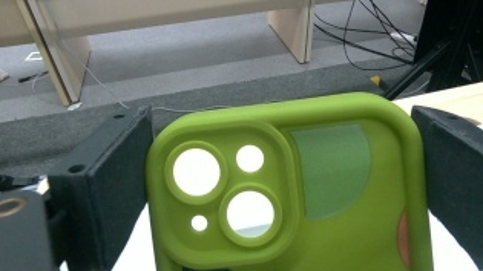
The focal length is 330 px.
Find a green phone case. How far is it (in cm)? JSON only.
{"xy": [319, 155], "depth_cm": 9.0}
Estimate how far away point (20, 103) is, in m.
1.621
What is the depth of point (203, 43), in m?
2.063
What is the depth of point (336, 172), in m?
0.090
